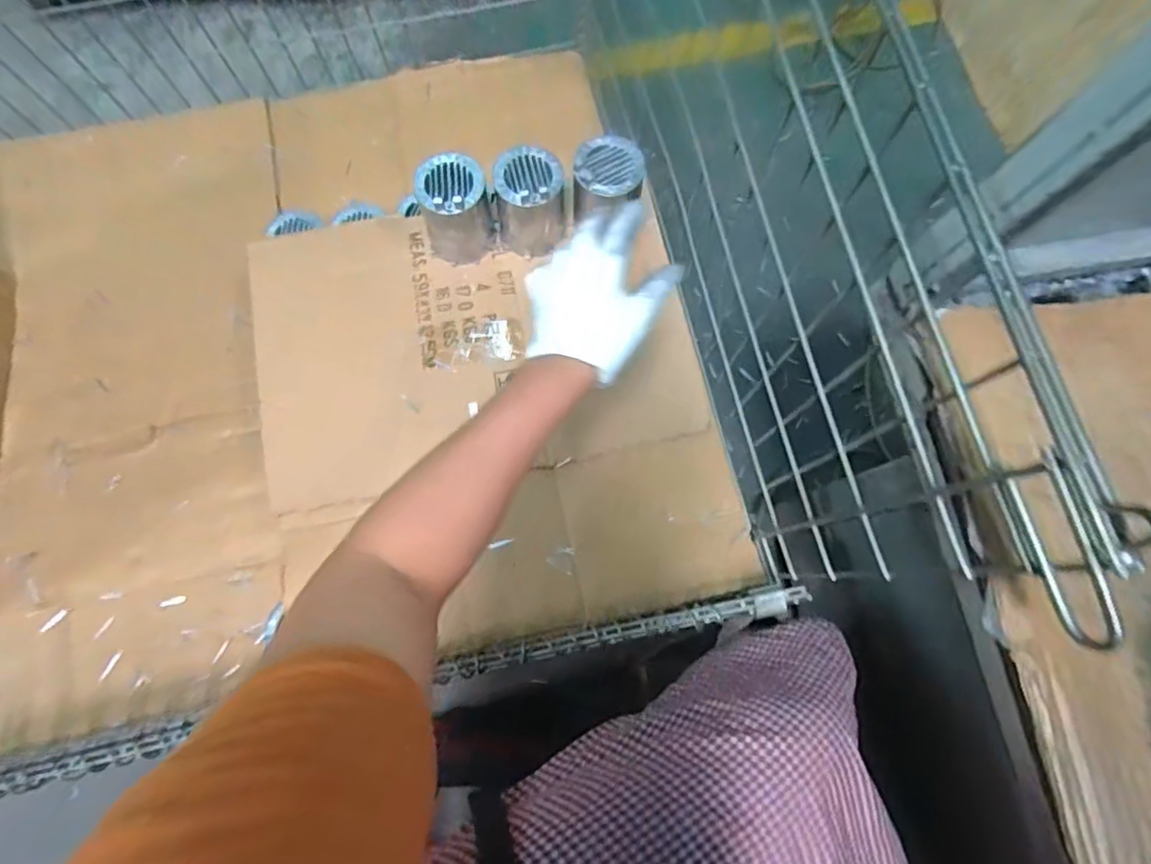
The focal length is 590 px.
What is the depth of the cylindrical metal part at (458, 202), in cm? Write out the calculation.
Endpoints: (443, 152), (462, 264)
Real size ~ 14.8 cm
Size in pixels = sqrt((462 - 443)**2 + (264 - 152)**2) = 114 px
Depth = focal length * real size / size in pixels = 590 * 14.8 / 114 = 76.6 cm
